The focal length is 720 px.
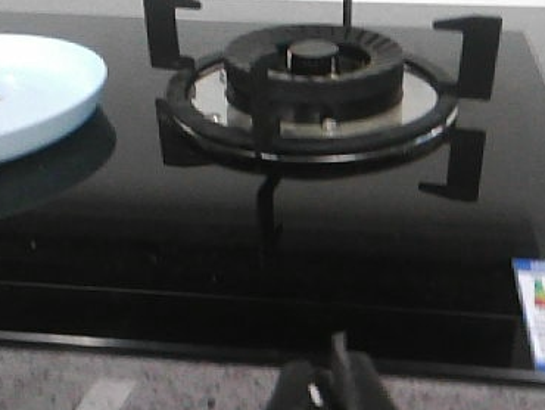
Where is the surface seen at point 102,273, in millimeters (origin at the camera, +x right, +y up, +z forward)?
(-69, -28, 298)

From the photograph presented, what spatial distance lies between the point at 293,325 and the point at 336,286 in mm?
28

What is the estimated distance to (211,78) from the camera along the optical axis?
47.0 centimetres

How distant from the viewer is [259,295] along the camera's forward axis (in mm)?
281

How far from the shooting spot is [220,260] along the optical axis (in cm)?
30.3

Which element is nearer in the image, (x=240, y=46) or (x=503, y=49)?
(x=240, y=46)

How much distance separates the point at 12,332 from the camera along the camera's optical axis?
0.27m

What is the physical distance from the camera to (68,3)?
0.70 m

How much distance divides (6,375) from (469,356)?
159 mm

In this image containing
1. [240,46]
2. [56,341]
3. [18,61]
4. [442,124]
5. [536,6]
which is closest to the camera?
[56,341]

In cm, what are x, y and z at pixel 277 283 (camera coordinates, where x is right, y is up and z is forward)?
(0.2, -3.1, 28.7)

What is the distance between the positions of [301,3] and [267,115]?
0.35 metres

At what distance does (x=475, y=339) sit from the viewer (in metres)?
0.25

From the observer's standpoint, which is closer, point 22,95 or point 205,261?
point 205,261

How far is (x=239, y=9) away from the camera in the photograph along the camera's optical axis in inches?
26.72

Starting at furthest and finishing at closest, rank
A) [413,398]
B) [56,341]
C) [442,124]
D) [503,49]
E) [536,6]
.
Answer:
[536,6], [503,49], [442,124], [56,341], [413,398]

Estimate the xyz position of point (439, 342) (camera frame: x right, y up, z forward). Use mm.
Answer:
(59, -49, 252)

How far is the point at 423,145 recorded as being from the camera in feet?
1.29

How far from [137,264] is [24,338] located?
55 millimetres

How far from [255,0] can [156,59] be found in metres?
0.26

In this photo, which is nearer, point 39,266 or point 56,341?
point 56,341

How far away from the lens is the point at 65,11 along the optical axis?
67.3 cm

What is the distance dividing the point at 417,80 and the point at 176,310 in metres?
0.26
